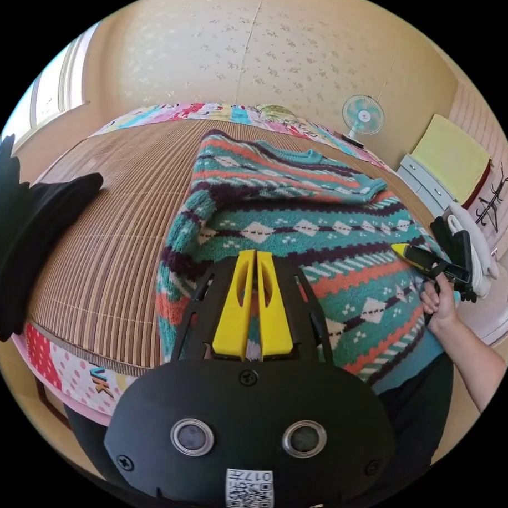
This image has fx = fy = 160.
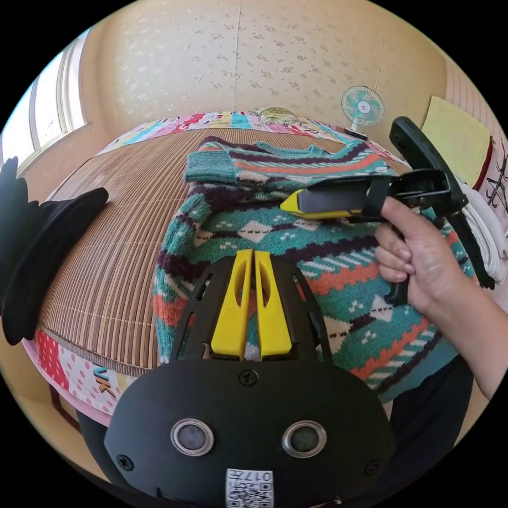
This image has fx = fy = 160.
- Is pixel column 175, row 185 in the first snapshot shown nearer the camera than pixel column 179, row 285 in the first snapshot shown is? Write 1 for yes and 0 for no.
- 0
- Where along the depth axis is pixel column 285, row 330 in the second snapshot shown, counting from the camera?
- approx. 2.7 inches
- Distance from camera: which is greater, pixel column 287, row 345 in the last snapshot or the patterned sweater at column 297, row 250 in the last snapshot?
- the patterned sweater at column 297, row 250 in the last snapshot
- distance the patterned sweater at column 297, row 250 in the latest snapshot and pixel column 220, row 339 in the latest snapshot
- approx. 6.3 inches
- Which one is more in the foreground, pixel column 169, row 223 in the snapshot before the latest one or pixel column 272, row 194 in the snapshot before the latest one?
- pixel column 169, row 223 in the snapshot before the latest one
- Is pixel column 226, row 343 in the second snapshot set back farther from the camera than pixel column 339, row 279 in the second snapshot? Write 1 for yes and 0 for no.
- 0
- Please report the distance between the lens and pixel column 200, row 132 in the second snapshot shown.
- approx. 25.2 inches
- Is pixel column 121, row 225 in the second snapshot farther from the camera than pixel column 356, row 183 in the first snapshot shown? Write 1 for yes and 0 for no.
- 0
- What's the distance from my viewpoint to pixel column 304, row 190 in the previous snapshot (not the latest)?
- approx. 11.1 inches
